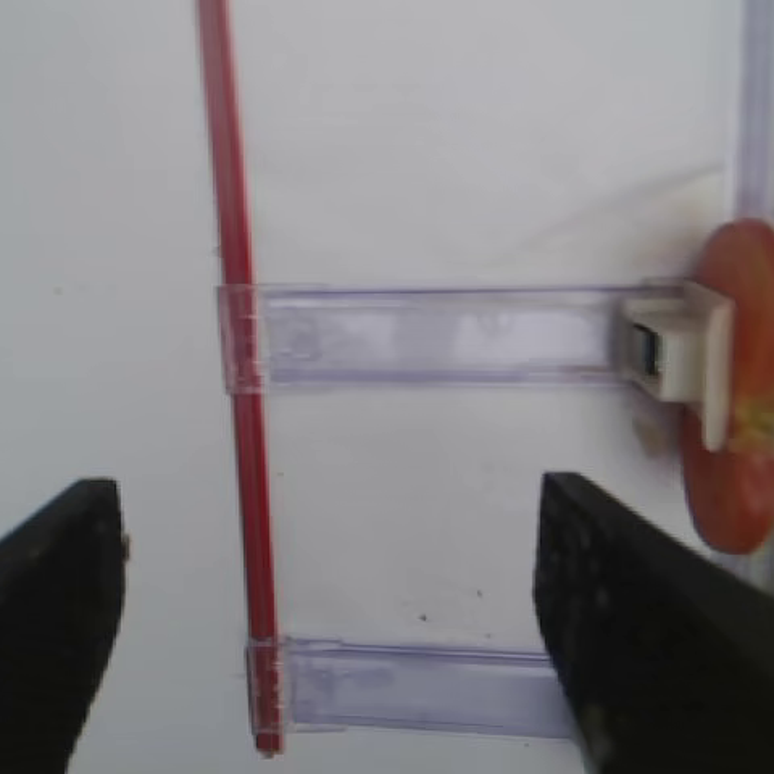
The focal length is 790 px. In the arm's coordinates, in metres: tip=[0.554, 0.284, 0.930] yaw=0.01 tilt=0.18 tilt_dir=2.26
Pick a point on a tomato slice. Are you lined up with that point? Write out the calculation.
Tomato slice: at (736, 484)
Going straight down, the gripper lands at: (374, 326)
Error right in the image ≈ 0.101 m
Error up in the image ≈ -0.031 m
Image right, in the arm's axes = (cos(yaw), sin(yaw)) = (cos(0.01), sin(0.01)) = (1.000, 0.010)
Image up, in the arm's axes = (-sin(yaw), cos(yaw)) = (-0.010, 1.000)
Move = error right · image right + error up · image up = 0.101 · (1.000, 0.010) + (-0.031) · (-0.010, 1.000) = (0.101, -0.030) m
Target = tip + move = (0.554, 0.284) + (0.101, -0.030) = (0.655, 0.254) m
Distance to move = √(0.101² + (-0.030)²) = 0.105 m
Lined up (within 0.02 m)? 0.105 ≥ 0.02, so no
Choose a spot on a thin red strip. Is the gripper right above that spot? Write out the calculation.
Thin red strip: at (216, 44)
Going straight down, the gripper lands at: (374, 326)
Error right in the image ≈ -0.052 m
Error up in the image ≈ 0.092 m
Image right, in the arm's axes = (cos(yaw), sin(yaw)) = (cos(0.01), sin(0.01)) = (1.000, 0.010)
Image up, in the arm's axes = (-sin(yaw), cos(yaw)) = (-0.010, 1.000)
Move = error right · image right + error up · image up = -0.052 · (1.000, 0.010) + 0.092 · (-0.010, 1.000) = (-0.053, 0.091) m
Target = tip + move = (0.554, 0.284) + (-0.053, 0.091) = (0.501, 0.375) m
Distance to move = √((-0.053)² + 0.091²) = 0.105 m
Lined up (within 0.02 m)? 0.105 ≥ 0.02, so no
